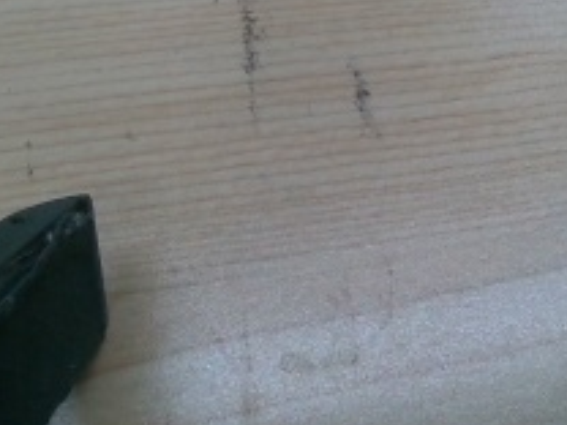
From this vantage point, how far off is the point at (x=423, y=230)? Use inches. Maybe 4.1 in.
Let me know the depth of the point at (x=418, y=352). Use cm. Maybe 9.5 cm.
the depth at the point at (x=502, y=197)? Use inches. Depth: 4.1 in.
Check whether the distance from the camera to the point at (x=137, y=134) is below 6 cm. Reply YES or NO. NO
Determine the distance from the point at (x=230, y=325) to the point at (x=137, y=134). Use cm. It comes to 4.2 cm.
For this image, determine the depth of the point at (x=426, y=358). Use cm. Maybe 9.5 cm.
